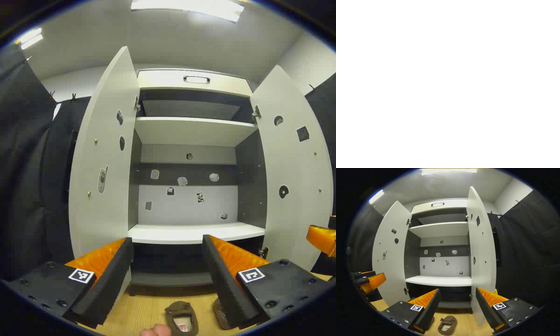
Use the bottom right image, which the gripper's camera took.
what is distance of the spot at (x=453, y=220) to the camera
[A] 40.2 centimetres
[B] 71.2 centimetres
B
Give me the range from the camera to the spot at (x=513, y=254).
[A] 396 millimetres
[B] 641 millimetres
B
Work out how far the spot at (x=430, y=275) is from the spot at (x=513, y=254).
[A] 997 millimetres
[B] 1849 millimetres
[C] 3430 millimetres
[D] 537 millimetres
A
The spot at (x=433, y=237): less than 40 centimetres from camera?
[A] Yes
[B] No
B
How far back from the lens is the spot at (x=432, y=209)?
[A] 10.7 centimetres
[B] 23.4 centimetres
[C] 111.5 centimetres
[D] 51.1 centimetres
D
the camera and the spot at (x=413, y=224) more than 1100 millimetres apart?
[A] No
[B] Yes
A
